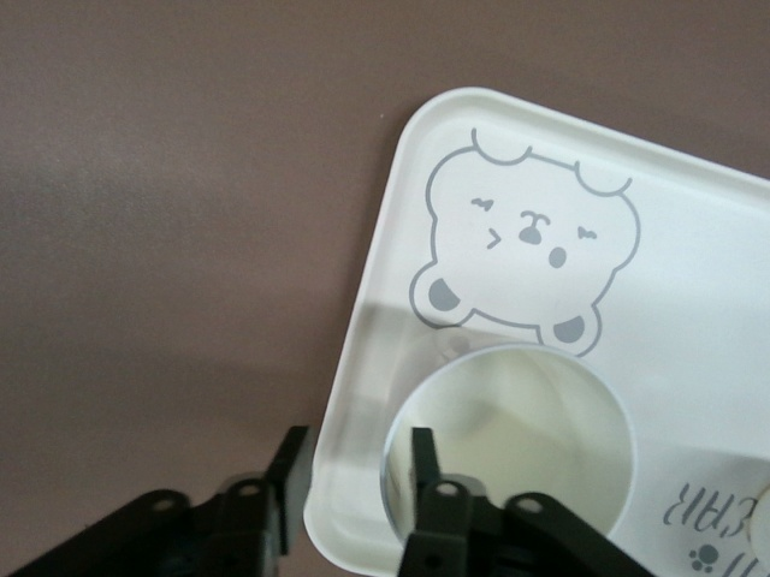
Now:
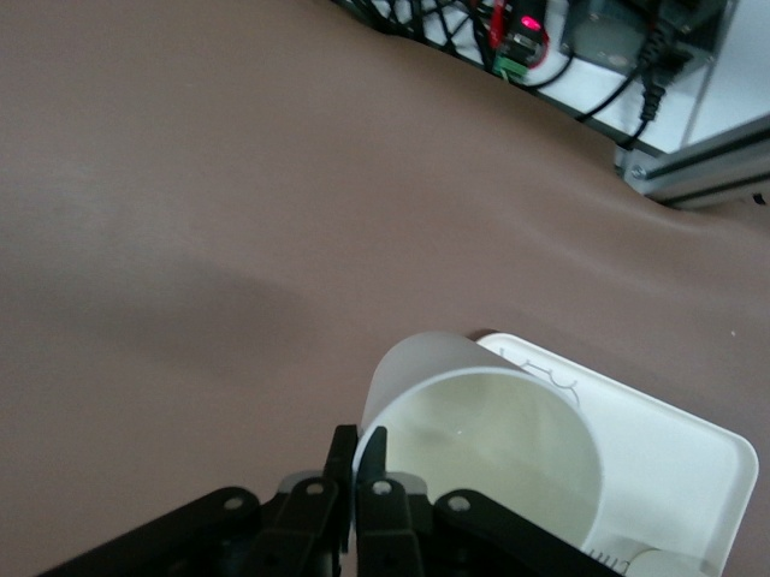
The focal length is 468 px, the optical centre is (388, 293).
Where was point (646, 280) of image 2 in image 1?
out of view
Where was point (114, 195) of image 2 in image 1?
out of view
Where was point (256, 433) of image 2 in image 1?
[22, 344]
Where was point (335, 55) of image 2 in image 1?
out of view
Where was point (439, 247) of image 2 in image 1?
out of view
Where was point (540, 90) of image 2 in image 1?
out of view
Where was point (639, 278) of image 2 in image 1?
out of view
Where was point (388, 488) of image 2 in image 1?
on the gripper
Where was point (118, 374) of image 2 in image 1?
out of view
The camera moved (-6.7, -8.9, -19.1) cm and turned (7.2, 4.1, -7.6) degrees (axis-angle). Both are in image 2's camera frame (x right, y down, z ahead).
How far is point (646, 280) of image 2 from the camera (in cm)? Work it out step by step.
Match in image 1: out of view, so can't triangulate
Estimated depth ≈ 43.0 cm
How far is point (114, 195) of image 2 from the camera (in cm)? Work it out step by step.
Match in image 1: out of view, so can't triangulate
Estimated depth ≈ 36.0 cm
